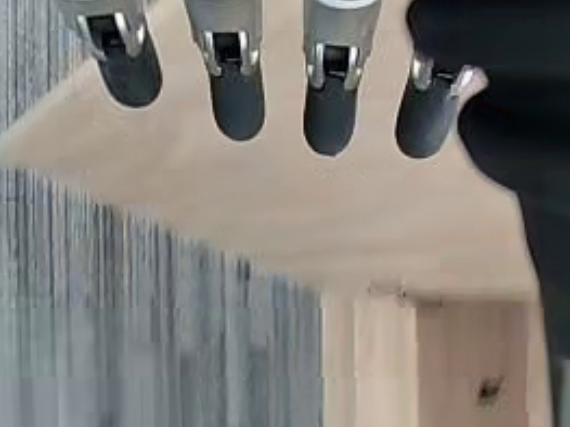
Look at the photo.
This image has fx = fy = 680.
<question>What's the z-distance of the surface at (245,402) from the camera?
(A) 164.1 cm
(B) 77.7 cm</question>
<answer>B</answer>
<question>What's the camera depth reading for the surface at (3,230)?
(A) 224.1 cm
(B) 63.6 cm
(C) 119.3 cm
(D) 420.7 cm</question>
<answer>B</answer>
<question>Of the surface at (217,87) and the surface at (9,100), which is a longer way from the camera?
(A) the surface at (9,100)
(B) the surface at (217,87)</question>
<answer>A</answer>
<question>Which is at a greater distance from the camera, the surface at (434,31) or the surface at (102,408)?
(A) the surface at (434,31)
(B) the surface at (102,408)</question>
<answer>B</answer>
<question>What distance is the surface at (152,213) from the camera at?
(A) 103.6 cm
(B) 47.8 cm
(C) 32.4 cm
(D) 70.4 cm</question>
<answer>D</answer>
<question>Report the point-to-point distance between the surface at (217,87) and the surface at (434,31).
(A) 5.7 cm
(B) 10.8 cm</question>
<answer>B</answer>
